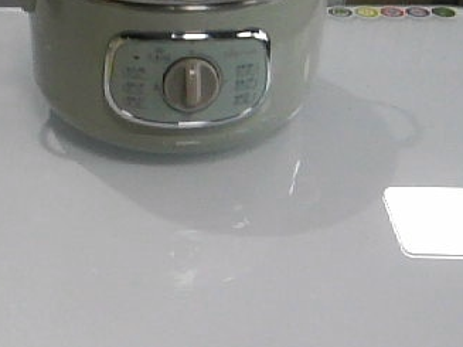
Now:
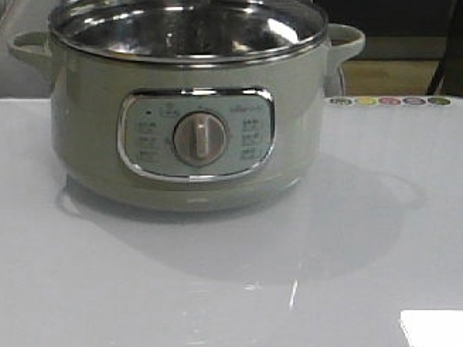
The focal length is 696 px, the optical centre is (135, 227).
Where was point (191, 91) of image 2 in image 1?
[182, 35]
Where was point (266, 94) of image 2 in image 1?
[263, 35]
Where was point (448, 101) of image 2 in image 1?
[452, 12]
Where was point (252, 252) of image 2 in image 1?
[242, 199]
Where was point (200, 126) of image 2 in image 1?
[191, 72]
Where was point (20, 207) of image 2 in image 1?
[3, 144]
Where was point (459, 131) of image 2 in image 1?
[462, 49]
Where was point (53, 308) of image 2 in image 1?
[39, 265]
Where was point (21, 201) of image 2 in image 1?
[4, 138]
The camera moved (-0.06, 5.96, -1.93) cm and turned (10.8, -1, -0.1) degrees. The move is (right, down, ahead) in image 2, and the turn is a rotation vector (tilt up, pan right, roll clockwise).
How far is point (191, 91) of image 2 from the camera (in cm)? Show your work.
Match in image 1: (182, 35)
Lens distortion: small
With the camera's turn undone = (182, 35) rotated by (-10.8, 1, 0.1) degrees = (193, 171)
Disparity in y = 171 − 91 = 80 px
Pixels from centre = 171 − 227 = -56 px
Depth = (focal length × move down − pixels from centre × move ahead) ÷ disparity = (696 × 5.96 − (-56) × (-1.93)) ÷ 80 = (4148.16 − 108.08) ÷ 80 = 4040.08 ÷ 80 = 50.5 cm
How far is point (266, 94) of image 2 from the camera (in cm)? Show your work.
Match in image 1: (263, 35)
Lens distortion: small
With the camera's turn undone = (263, 35) rotated by (-10.8, 1, 0.1) degrees = (271, 171)
Disparity in y = 171 − 94 = 77 px
Pixels from centre = 171 − 227 = -56 px
Depth = (focal length × move down − pixels from centre × move ahead) ÷ disparity = (696 × 5.96 − (-56) × (-1.93)) ÷ 77 = (4148.16 − 108.08) ÷ 77 = 4040.08 ÷ 77 = 52.5 cm
